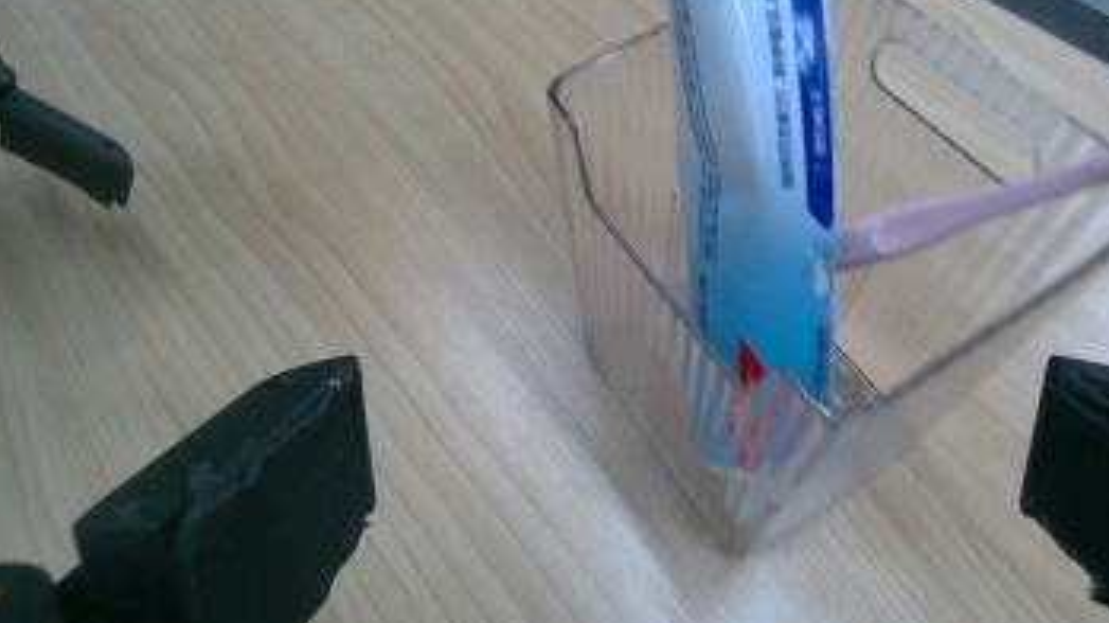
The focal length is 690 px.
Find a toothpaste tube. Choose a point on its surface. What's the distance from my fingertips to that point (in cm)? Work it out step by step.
Where the fingertips would meet: pixel (688, 379), depth ≈ 11.2 cm
Toothpaste tube: pixel (751, 4), depth ≈ 15.3 cm
Forward = object depth - fingertip depth = 15.3 - 11.2 = 4.1 cm
Right of the fingertips ≈ 1.7 cm
Down from the fingertips ≈ -8.1 cm
Straight-line distance = √(forward² + right² + down²) = √(4.1² + 1.7² + (-8.1)²) = 9.2 cm
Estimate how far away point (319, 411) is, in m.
0.075
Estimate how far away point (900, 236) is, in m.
0.174
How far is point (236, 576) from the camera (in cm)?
6.2
